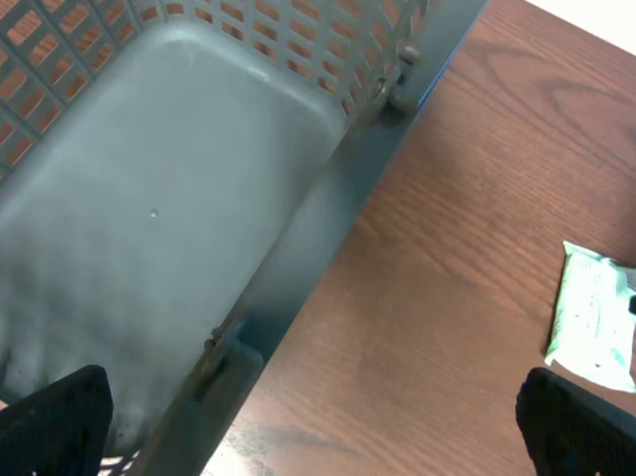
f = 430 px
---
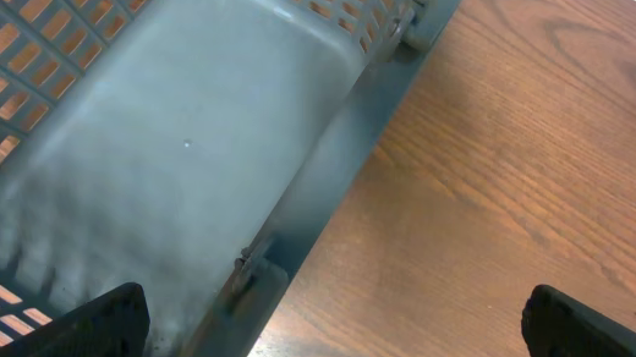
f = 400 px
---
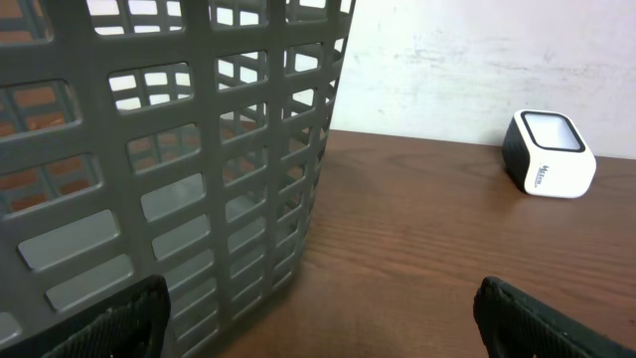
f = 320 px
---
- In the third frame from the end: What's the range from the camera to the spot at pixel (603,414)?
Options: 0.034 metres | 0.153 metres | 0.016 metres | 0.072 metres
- 0.072 metres
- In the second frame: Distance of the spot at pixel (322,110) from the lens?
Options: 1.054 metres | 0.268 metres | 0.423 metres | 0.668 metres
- 0.423 metres
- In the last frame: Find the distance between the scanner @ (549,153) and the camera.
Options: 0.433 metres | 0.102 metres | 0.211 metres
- 0.433 metres
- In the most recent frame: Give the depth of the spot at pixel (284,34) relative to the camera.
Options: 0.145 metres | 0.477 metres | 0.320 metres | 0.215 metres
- 0.145 metres
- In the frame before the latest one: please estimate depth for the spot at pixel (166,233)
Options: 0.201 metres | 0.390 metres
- 0.390 metres
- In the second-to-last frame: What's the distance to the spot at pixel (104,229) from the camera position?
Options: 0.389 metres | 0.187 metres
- 0.389 metres
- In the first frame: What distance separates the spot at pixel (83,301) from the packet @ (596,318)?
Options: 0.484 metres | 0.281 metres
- 0.484 metres
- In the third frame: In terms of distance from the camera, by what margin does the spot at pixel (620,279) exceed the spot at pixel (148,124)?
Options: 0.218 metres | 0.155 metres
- 0.218 metres
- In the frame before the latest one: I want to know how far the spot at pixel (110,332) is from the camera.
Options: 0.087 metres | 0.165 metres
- 0.087 metres
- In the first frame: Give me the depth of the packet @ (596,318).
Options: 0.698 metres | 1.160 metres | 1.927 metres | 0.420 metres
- 0.420 metres
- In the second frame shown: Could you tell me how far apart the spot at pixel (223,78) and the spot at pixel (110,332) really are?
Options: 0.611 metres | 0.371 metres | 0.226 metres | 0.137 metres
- 0.371 metres
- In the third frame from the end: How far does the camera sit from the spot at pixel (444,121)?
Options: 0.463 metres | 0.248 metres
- 0.463 metres
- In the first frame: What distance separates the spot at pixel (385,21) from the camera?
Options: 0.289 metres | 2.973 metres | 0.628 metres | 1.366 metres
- 0.289 metres
